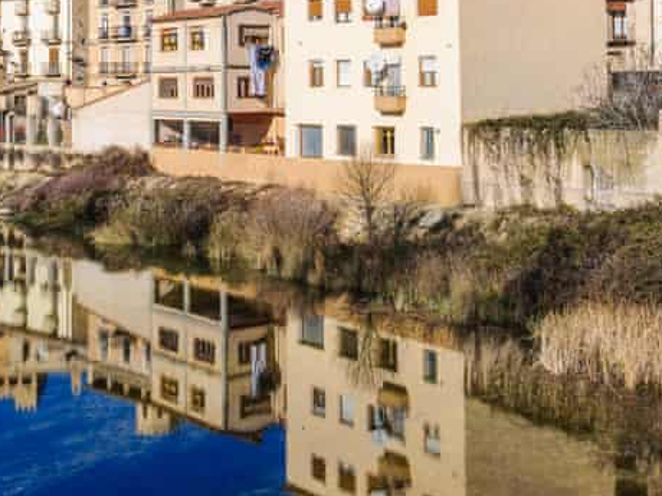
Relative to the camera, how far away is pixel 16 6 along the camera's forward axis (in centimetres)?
5595

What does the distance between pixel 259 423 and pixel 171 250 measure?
14.2m

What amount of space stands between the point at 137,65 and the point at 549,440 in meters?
36.9

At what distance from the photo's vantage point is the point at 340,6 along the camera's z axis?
107ft

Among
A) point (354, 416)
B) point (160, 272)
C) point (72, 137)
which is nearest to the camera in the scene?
point (354, 416)

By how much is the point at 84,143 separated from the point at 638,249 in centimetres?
2400

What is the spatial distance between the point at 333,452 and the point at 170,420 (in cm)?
305

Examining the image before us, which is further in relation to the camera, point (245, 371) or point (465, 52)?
point (465, 52)

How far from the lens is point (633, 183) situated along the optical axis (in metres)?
24.8

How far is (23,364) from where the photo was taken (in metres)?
21.3

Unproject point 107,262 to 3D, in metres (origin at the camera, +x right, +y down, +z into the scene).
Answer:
(-5.75, 0.38, 30.52)

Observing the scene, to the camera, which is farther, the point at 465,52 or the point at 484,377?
the point at 465,52

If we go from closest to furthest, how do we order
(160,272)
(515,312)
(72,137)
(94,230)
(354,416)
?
(354,416) < (515,312) < (160,272) < (94,230) < (72,137)

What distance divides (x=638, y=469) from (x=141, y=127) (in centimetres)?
2805

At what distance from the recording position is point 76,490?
14.5 metres

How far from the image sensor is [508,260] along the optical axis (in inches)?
913

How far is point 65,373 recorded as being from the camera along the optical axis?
20.8 metres

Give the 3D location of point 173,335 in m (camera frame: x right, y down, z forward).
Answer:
(-3.08, 1.72, 23.34)

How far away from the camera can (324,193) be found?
30362 mm

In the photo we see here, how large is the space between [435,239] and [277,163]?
7462mm

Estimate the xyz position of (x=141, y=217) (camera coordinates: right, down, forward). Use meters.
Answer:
(-5.14, -0.81, 32.34)

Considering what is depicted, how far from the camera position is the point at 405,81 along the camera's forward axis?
30.4 m

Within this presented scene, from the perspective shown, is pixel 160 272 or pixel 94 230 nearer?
pixel 160 272
